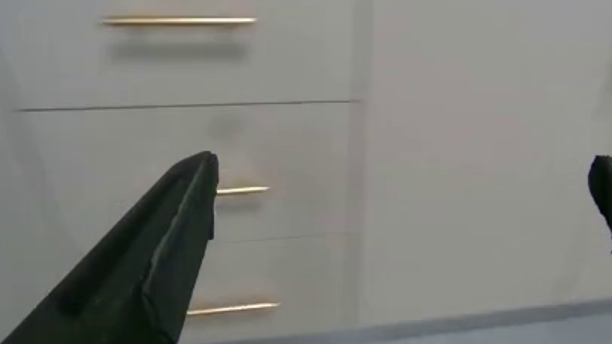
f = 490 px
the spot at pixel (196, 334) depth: 94.2 cm
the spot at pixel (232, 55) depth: 65.6 cm
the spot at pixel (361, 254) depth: 87.6 cm
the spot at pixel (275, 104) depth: 70.1 cm
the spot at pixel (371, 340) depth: 100.5 cm
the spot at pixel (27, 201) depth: 74.6 cm
